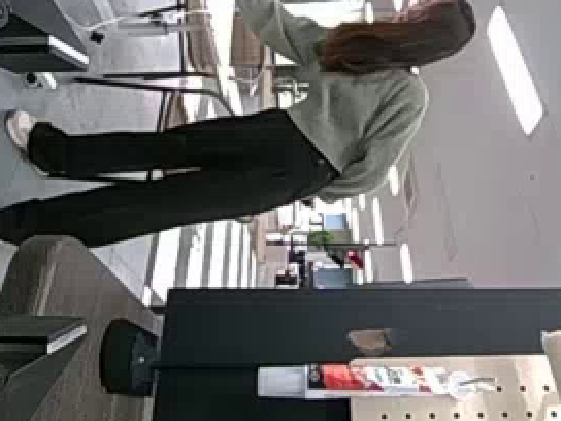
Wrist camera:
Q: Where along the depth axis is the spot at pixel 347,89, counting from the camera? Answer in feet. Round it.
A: 4
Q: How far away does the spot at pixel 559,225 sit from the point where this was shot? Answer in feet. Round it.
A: 9
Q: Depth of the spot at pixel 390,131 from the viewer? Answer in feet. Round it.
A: 4
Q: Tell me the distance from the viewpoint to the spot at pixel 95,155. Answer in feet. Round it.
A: 5
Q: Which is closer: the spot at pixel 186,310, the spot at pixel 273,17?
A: spot at pixel 186,310
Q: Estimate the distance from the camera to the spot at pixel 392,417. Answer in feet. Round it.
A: 2
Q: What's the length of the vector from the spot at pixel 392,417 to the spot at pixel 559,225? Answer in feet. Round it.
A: 9
